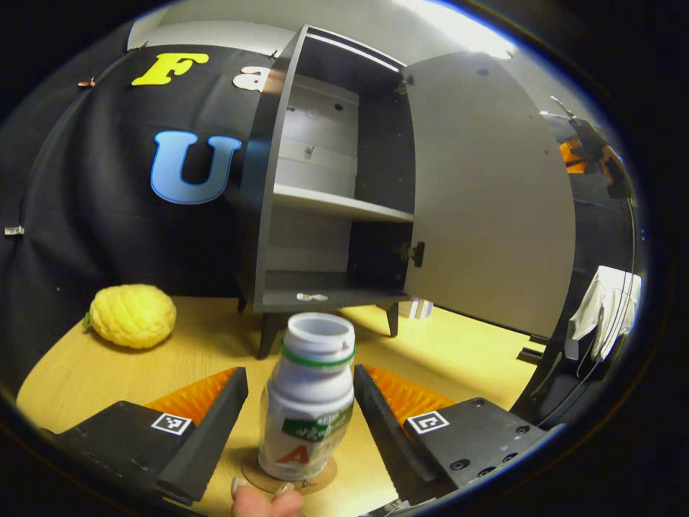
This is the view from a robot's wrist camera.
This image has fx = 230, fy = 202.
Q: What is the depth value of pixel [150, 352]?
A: 28.8 cm
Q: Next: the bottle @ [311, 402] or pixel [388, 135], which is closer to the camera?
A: the bottle @ [311, 402]
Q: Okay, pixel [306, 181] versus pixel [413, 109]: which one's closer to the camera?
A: pixel [413, 109]
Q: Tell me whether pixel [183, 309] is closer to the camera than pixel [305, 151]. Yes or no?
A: yes
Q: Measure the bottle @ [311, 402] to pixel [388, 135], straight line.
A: 75.2 cm
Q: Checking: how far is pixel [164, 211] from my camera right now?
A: 55.0 cm
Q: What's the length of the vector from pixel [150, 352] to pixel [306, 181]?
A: 67.1 cm
